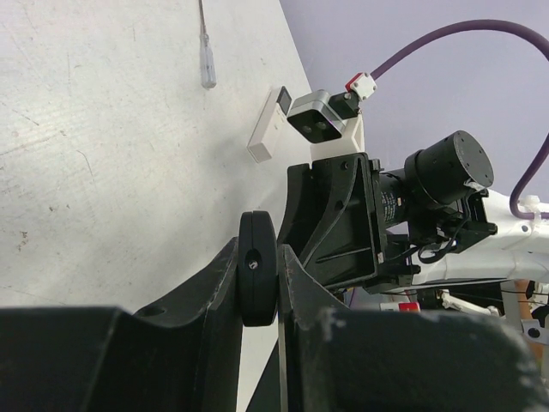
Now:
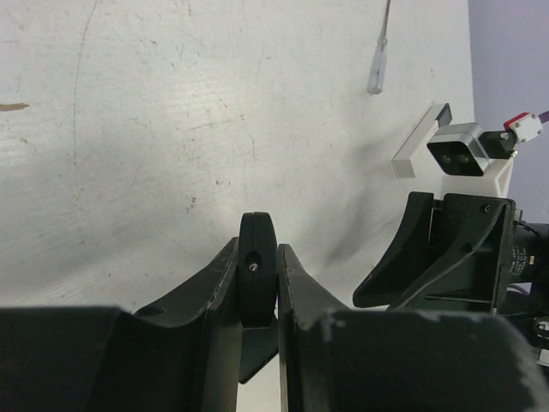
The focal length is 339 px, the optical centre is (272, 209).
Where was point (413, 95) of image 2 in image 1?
[251, 84]
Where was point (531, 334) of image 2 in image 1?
[401, 263]
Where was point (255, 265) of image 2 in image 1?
moved
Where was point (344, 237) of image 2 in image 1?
[220, 230]
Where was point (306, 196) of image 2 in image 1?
[166, 199]
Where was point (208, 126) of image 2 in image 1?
[19, 150]
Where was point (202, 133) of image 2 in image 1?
[13, 159]
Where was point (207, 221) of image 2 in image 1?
[51, 254]
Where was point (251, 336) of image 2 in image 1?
hidden
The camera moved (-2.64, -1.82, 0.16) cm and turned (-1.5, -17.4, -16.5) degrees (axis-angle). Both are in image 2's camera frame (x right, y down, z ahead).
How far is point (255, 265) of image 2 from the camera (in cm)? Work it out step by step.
Same point in image 1: it moved, so can't triangulate
Depth by eye: about 11.0 cm
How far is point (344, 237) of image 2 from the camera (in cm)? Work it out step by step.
Same point in image 1: (220, 230)
Lens distortion: small
Corrected for the turn = (220, 230) rotated by (1.5, 17.4, 16.5) degrees = (320, 220)
Parallax in x = 320 - 344 = -24 px
Pixels from centre = 320 - 272 = 48 px
Depth = (focal length * move right - pixels from centre * move ahead) / parallax = (339 * (-2.64) - 48 * 0.16) / (-24) = (-894.96 - 7.68) / (-24) = -902.64 / (-24) = 37.6 cm
